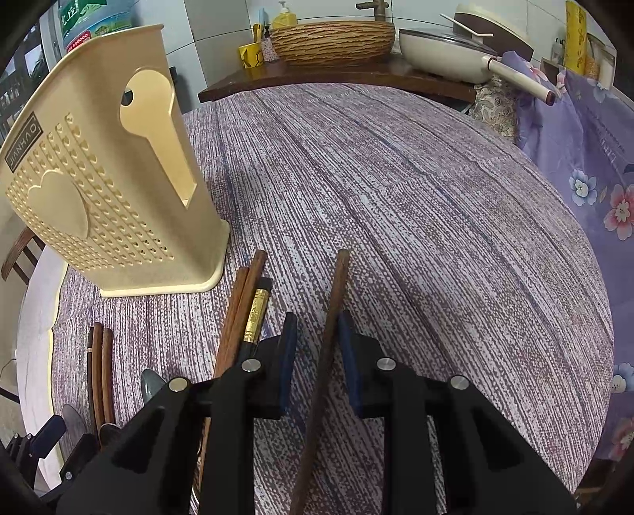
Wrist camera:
Query: Not the pixel distance, the real one: how far is the spot at <189, 369> from the single brown chopstick at <328, 340>? A rough figure will do.
Result: 8 centimeters
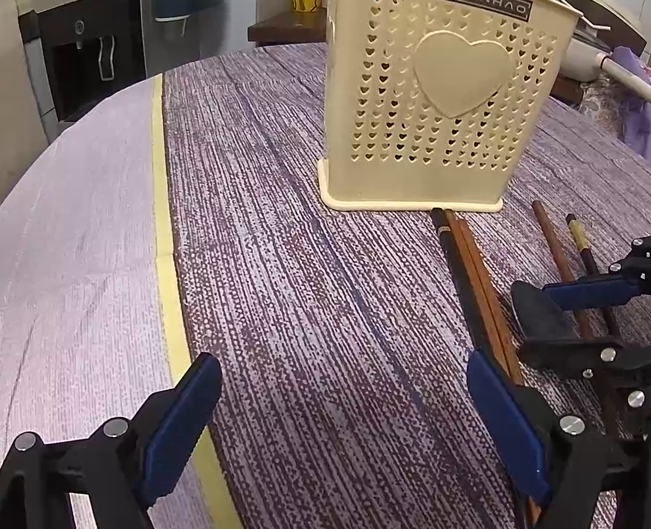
Query: Not the pixel distance, the real one: how far is the purple striped cloth at <319, 307> from the cream perforated utensil holder at <445, 96>? A rough figure will do.
Result: 13 centimeters
